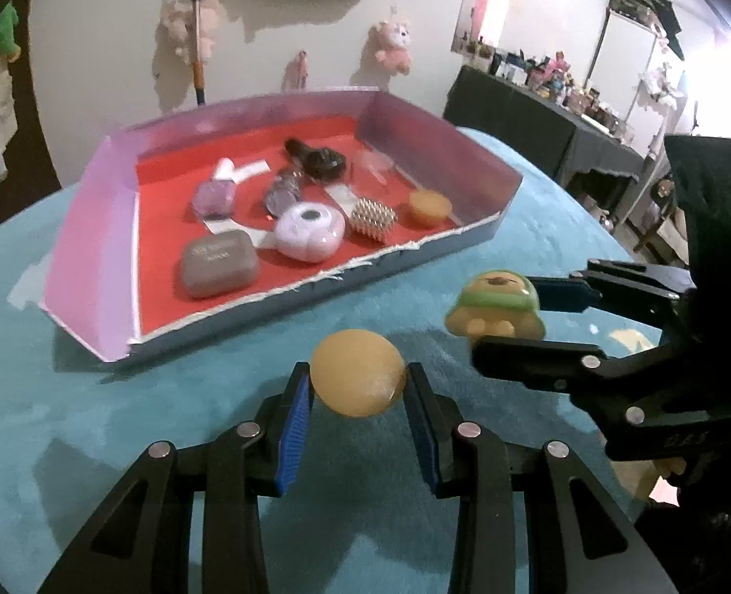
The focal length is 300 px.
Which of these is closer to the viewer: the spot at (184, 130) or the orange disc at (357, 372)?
The orange disc at (357, 372) is closer to the camera.
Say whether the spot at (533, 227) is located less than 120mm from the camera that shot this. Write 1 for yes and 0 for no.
0
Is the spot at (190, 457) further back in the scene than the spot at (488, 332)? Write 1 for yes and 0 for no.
0
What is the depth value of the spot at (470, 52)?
About 1047mm from the camera.
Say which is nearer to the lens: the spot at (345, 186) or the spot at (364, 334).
The spot at (364, 334) is closer to the camera.
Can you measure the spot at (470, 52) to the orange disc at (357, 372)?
Around 1610mm.
